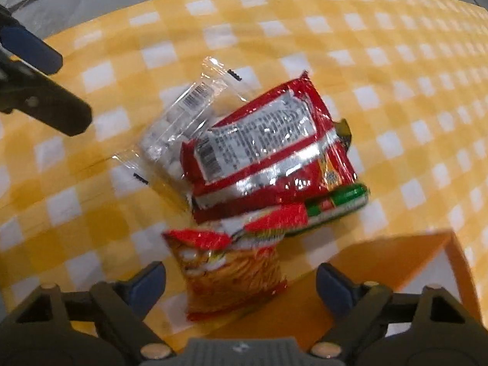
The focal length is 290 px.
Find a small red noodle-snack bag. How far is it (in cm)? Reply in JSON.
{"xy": [277, 150], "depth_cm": 18.1}
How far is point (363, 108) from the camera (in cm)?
26.8
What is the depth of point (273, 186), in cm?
18.5
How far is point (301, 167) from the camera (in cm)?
18.6
